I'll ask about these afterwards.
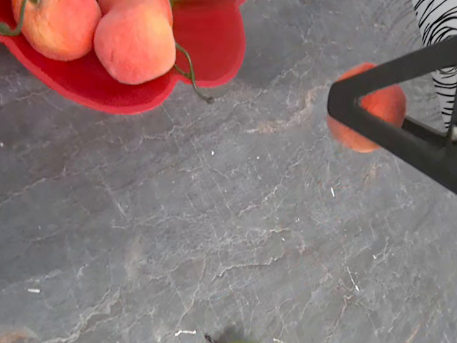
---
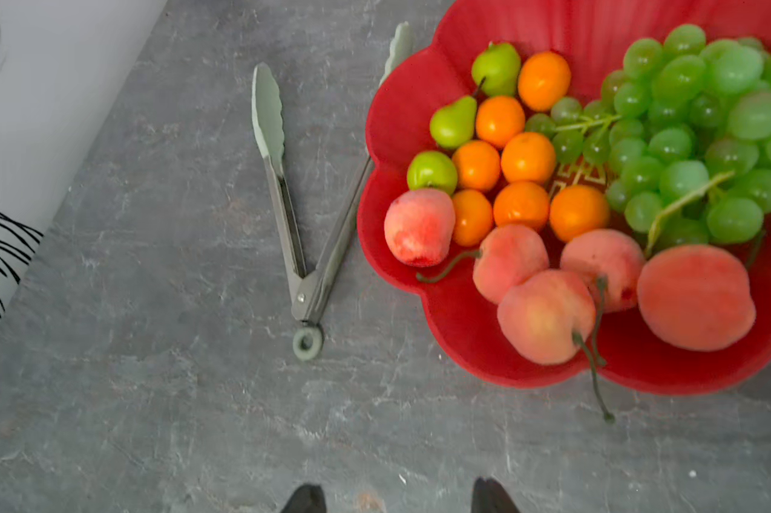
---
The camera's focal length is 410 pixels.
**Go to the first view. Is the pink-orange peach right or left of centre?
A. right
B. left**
B

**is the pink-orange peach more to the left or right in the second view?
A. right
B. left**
A

